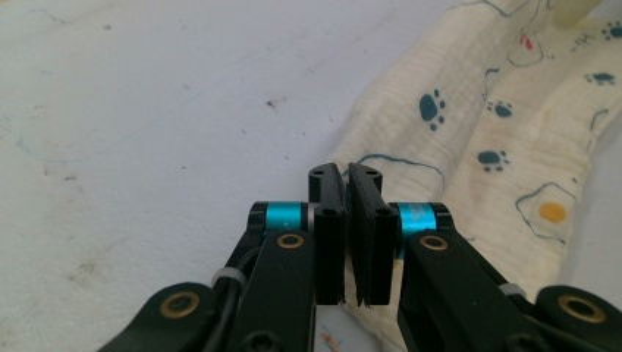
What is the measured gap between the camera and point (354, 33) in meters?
0.247

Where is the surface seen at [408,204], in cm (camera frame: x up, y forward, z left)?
(-0.7, 8.3, -2.5)

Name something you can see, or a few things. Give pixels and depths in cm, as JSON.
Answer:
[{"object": "cloth", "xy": [500, 147], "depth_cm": 17.4}]

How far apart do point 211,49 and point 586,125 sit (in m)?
0.246

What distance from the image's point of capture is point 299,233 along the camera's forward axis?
7.5cm

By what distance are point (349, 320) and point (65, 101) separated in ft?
0.686

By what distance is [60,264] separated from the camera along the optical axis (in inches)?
5.41

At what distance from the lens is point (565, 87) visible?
207mm

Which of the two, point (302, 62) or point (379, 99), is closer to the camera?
point (379, 99)

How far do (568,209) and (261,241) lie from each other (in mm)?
158

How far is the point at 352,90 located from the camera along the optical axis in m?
0.208

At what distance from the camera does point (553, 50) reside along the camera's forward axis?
22.5 centimetres

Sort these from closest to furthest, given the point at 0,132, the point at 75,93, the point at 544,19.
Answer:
1. the point at 0,132
2. the point at 75,93
3. the point at 544,19

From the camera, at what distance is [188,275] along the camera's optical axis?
0.447 ft

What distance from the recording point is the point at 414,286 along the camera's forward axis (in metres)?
0.066

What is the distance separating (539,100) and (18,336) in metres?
0.289

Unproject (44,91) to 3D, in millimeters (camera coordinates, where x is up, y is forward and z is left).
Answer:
(54, 200, 169)

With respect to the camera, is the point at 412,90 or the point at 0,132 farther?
the point at 0,132
